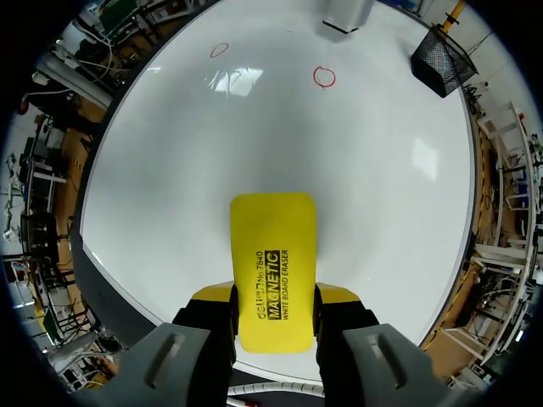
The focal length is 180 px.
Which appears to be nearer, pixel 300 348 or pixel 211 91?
pixel 300 348

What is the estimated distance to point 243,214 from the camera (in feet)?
0.311

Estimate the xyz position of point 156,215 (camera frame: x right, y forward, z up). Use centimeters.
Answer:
(-13.0, 16.4, -0.9)

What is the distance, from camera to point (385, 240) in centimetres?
14.9

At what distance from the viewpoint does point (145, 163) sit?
16.8 cm

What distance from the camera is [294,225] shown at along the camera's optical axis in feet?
0.310

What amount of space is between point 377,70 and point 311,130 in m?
0.149

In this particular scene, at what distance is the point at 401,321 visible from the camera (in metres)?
0.142

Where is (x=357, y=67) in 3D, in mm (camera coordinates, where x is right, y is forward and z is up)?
(105, 158, 180)

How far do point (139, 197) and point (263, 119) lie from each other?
0.166 meters

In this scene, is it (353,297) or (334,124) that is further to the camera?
(334,124)

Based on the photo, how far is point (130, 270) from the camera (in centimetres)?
16.4

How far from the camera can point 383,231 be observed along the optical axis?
0.491ft

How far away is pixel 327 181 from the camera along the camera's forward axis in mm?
155

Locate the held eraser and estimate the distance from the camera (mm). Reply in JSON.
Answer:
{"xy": [273, 264], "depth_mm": 91}

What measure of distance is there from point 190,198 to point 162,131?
3.81 inches

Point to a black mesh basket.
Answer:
(441, 47)

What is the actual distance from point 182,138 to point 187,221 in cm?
9.0

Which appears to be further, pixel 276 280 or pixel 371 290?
pixel 371 290
